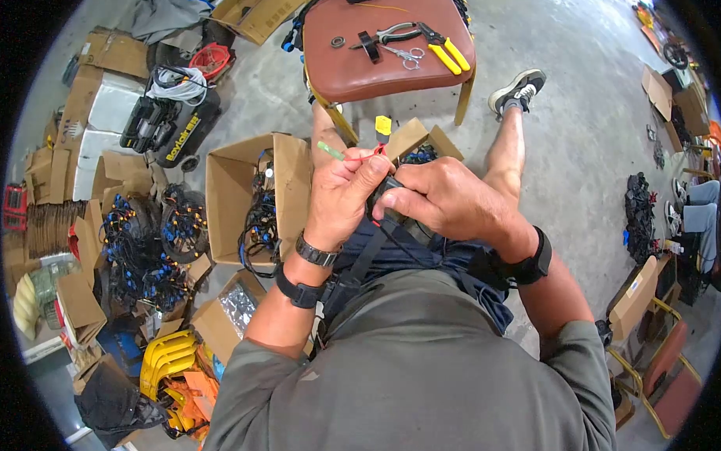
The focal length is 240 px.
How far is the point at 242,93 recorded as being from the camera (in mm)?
1004

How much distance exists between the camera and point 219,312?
110.5 centimetres

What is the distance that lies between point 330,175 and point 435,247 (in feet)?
1.23

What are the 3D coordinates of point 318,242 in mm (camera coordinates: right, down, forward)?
(-46, 18, 260)

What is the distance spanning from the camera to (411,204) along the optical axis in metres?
0.23

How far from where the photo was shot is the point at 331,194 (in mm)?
241

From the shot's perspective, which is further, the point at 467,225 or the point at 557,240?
the point at 557,240

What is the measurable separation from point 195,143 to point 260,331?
1.30 metres

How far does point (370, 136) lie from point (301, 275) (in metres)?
0.76

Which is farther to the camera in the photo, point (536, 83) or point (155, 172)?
point (155, 172)

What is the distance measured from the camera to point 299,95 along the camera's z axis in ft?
3.10

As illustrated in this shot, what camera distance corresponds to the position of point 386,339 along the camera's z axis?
24.9cm

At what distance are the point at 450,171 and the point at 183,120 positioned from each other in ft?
4.00

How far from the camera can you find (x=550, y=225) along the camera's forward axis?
0.76 m

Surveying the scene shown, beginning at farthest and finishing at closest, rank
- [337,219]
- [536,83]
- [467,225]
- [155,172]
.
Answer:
[155,172]
[536,83]
[337,219]
[467,225]

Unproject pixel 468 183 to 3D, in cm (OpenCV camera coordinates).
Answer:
(10.2, -4.0, 21.0)

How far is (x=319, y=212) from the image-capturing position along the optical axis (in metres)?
0.25

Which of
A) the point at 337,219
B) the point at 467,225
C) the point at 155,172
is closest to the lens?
the point at 467,225

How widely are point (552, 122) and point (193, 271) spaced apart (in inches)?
73.36

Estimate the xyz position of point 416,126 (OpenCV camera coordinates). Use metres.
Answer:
(0.180, -0.326, 0.729)

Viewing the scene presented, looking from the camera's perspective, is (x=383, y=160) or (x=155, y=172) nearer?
(x=383, y=160)

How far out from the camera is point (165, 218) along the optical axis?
1.04 m

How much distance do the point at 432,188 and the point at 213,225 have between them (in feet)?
2.72
